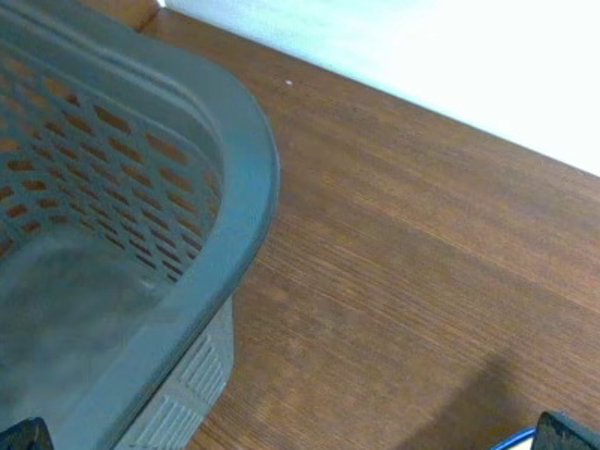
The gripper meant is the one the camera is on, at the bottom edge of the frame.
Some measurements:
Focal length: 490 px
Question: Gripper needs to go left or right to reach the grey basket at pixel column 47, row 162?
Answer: left

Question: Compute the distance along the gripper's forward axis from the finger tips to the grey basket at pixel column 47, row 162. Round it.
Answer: roughly 29 centimetres

